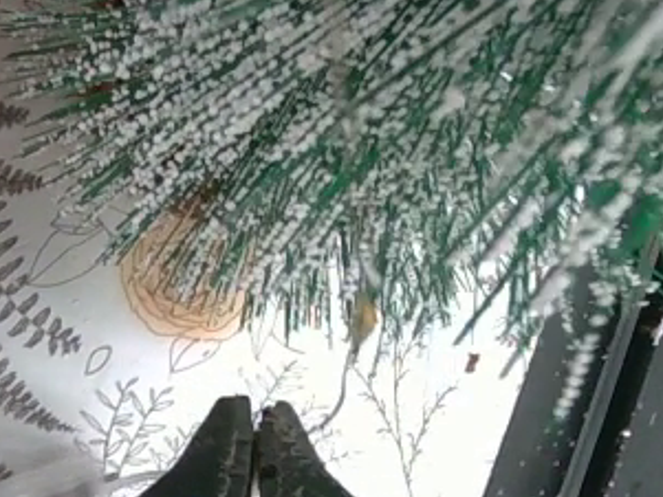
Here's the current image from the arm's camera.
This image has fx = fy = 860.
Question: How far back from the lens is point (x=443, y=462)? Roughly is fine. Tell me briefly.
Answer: Approximately 27 cm.

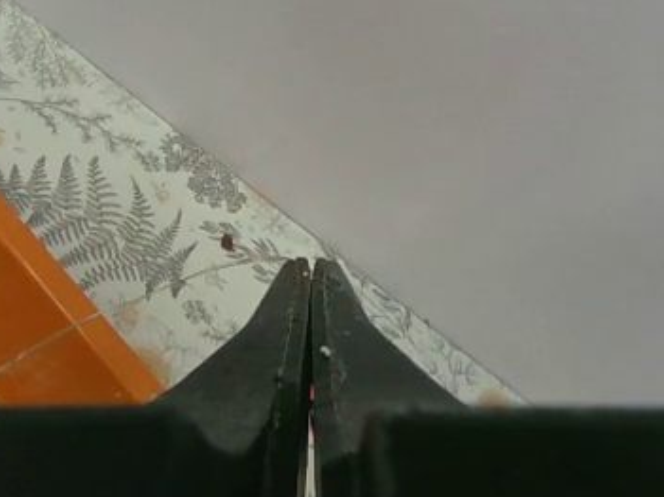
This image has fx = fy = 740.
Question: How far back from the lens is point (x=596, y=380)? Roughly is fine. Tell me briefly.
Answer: Approximately 58 cm.

